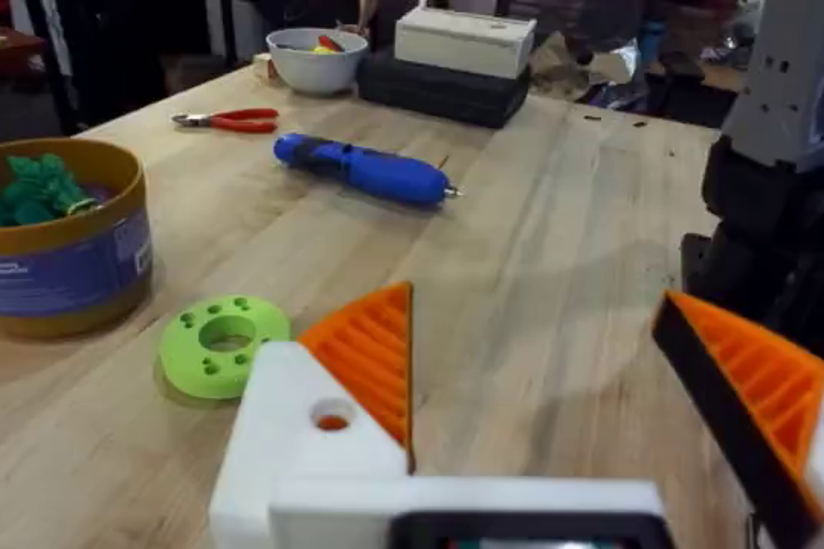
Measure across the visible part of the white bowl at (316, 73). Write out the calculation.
Real size: about 12.4 cm
Edges: (273, 61), (359, 61)
Size in pixels = 359 - 273 = 86 px
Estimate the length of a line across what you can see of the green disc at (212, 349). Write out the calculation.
Real size: about 8.6 cm
Edges: (178, 390), (257, 298)
Size in pixels = sqrt((257 - 178)^2 + (390 - 298)^2) = 121 px
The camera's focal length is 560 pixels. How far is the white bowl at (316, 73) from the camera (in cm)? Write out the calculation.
Distance = focal length * real size / size in pixels = 560 * 12.4 / 86 = 80.7 cm
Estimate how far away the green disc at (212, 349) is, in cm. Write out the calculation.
Distance = focal length * real size / size in pixels = 560 * 8.6 / 121 = 39.8 cm
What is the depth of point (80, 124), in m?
2.54
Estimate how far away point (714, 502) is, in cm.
32.8
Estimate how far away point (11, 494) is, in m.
0.30
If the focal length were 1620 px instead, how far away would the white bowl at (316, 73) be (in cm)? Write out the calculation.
Distance = focal length * real size / size in pixels = 1620 * 12.4 / 86 = 233.6 cm
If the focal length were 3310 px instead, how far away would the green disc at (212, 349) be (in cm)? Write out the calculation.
Distance = focal length * real size / size in pixels = 3310 * 8.6 / 121 = 235.3 cm
